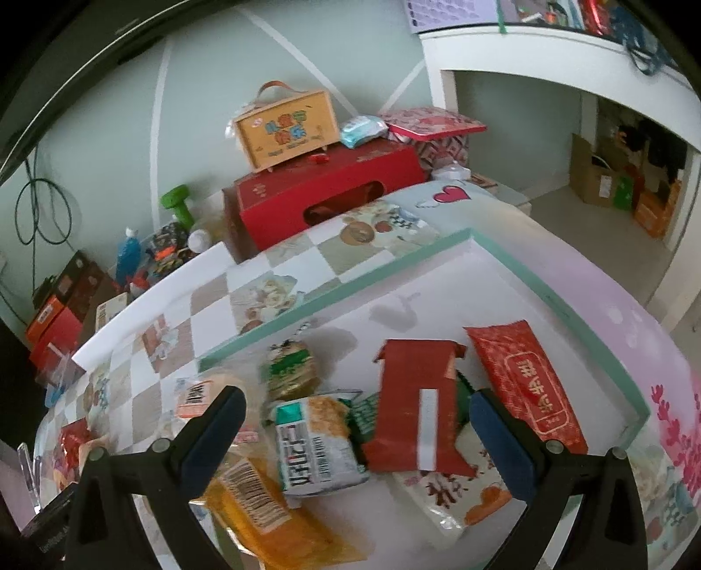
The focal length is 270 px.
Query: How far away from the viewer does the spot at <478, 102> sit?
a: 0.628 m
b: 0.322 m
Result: a
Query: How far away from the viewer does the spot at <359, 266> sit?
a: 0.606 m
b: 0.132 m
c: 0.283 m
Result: c
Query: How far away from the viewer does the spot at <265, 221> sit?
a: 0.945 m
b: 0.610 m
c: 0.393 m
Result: c
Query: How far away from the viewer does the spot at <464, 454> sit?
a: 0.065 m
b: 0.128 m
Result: b
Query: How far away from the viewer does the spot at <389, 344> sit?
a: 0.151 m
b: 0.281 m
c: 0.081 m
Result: a
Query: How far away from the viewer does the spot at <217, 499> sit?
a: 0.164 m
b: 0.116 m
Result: b
